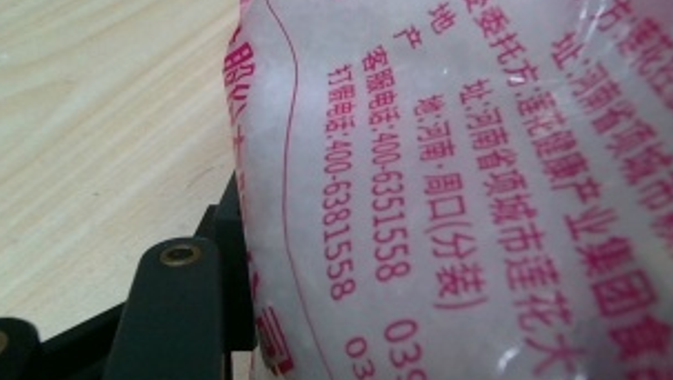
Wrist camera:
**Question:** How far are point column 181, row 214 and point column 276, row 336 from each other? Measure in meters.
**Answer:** 0.071 m

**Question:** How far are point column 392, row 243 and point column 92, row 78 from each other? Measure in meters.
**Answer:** 0.134 m

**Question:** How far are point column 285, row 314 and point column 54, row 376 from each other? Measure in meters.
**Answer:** 0.032 m

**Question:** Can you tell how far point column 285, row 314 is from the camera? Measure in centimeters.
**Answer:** 7.3 cm

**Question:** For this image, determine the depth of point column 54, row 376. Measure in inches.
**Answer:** 2.6 in

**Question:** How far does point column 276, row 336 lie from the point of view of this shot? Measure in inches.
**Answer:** 2.9 in

